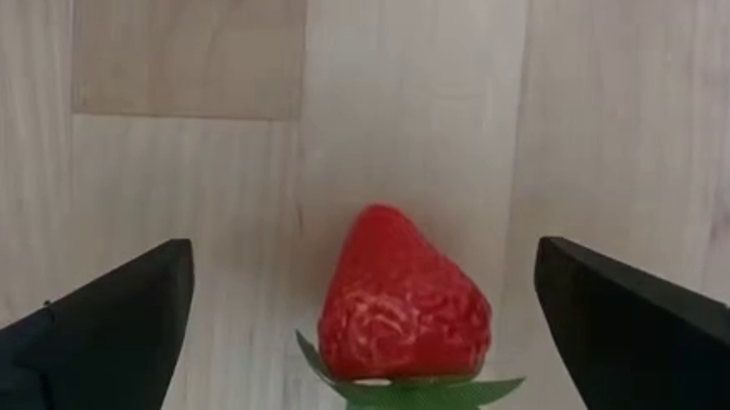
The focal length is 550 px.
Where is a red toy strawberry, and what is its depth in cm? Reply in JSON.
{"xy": [406, 310], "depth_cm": 9.4}
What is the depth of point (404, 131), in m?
0.120
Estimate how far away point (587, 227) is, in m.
0.127
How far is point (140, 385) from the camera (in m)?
0.081
